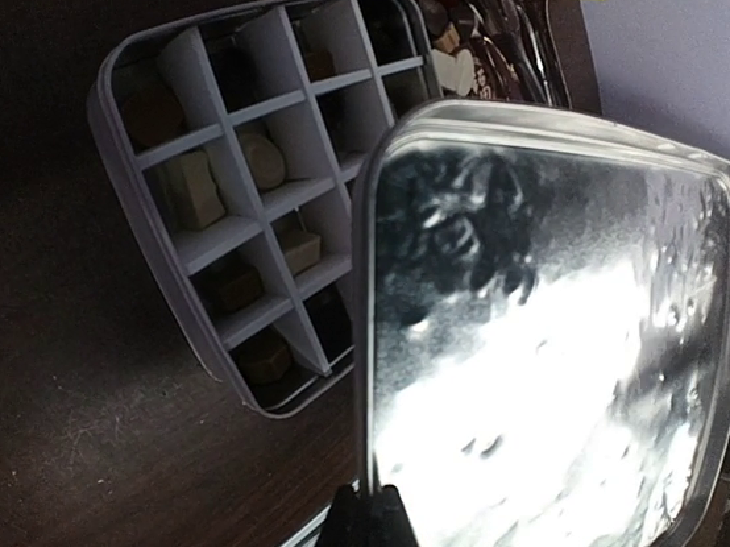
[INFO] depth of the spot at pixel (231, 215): 8.1 inches.
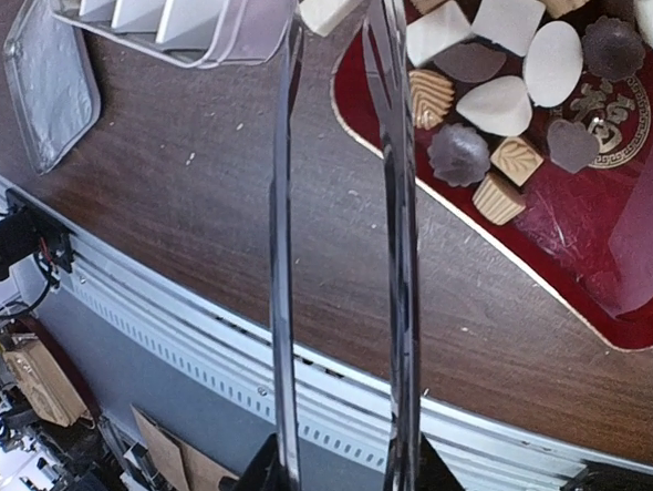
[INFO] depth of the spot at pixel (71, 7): 7.3 inches.
